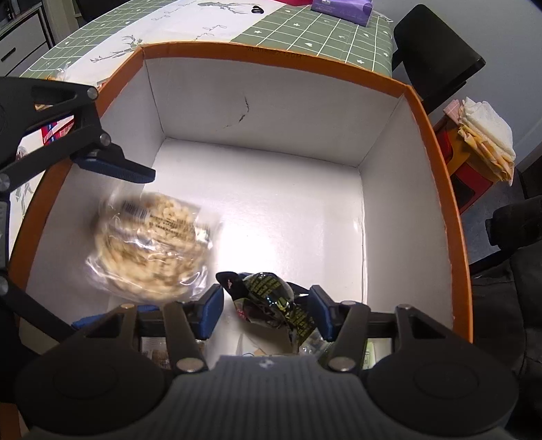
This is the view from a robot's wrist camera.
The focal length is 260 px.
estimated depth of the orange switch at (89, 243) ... not found
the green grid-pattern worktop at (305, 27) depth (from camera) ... 434 millimeters
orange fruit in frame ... no
